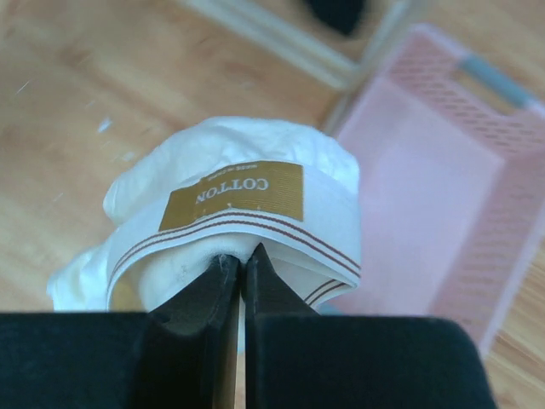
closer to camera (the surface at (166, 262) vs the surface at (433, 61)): The surface at (166, 262)
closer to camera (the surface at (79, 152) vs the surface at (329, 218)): The surface at (329, 218)
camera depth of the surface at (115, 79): 38.7 cm
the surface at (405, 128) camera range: 43.4 cm
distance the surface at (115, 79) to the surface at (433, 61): 33.9 cm
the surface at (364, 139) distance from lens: 42.3 cm
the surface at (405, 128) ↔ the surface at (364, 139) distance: 5.4 cm
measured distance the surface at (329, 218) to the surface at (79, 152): 32.2 cm
